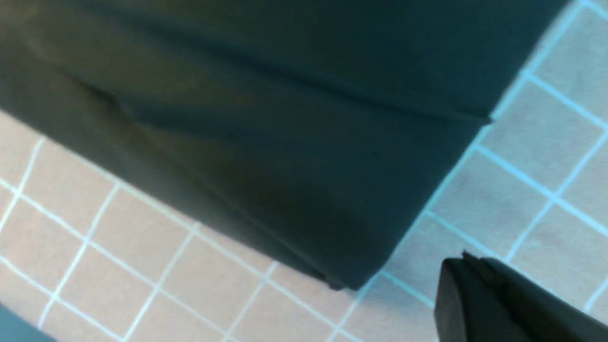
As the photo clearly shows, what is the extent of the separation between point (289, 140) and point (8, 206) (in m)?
0.17

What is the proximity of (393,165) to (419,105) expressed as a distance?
28 mm

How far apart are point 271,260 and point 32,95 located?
0.15 meters

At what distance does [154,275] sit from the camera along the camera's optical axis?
24.0 centimetres

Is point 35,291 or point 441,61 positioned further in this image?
point 35,291

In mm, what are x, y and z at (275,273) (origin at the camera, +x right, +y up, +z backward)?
(-20, -51, -232)

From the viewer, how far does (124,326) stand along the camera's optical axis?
246mm

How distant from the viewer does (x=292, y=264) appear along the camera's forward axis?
22.0 cm

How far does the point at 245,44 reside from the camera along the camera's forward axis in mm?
187

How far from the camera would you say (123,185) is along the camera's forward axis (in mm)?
234

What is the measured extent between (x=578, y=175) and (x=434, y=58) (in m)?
0.10

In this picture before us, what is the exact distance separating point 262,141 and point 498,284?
0.12m

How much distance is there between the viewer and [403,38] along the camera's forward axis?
0.17 meters

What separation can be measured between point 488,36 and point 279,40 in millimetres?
84

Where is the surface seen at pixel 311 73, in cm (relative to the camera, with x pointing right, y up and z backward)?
(-0.1, 4.5, -18.4)

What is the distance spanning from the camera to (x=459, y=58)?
0.17 metres

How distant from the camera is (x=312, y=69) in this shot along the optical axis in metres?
0.18

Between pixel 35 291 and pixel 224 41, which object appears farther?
pixel 35 291

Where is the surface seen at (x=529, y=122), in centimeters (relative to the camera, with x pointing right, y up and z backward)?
(10.3, 2.7, -20.6)

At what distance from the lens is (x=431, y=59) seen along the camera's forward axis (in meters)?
0.17
